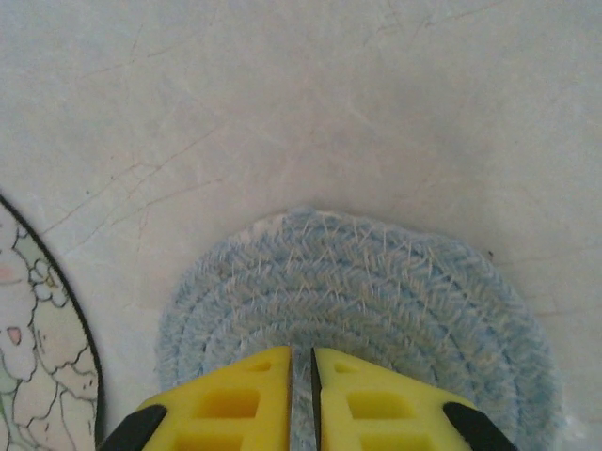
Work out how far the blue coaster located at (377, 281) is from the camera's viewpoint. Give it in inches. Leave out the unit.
3.5
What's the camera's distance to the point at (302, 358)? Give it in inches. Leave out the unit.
3.9
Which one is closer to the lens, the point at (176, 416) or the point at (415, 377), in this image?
point at (176, 416)
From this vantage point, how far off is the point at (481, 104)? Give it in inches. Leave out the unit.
3.0
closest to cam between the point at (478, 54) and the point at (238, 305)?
point at (478, 54)
